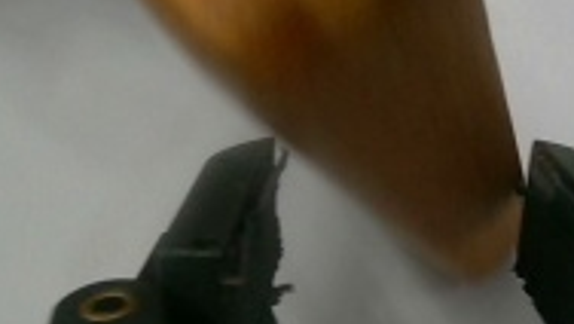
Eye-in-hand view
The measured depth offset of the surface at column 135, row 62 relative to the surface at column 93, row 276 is 3.2 centimetres.
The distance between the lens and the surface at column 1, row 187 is 16.8 centimetres.
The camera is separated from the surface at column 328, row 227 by 15.6 centimetres.
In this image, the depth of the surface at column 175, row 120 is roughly 17.6 centimetres.
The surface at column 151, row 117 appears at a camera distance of 17.7 centimetres.
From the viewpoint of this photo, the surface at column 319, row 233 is 15.6 centimetres away.
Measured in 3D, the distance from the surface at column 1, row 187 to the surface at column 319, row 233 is 7.9 centimetres.
